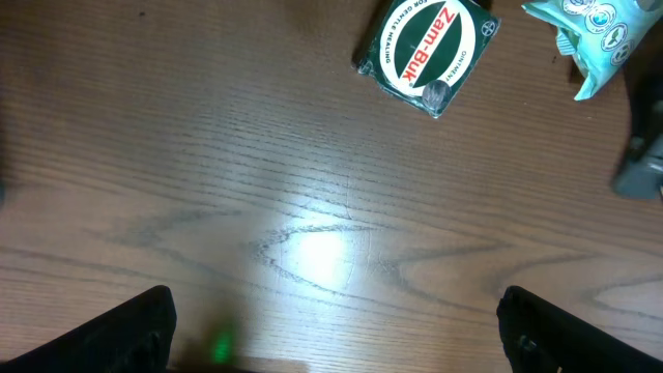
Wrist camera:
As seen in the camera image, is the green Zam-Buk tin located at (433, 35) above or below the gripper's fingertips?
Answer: Above.
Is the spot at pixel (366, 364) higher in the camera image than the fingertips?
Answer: No.
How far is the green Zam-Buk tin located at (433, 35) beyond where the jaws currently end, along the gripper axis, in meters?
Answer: 0.134m.
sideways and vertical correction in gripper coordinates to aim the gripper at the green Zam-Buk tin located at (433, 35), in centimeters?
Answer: 5.6cm to the right; 6.6cm up.
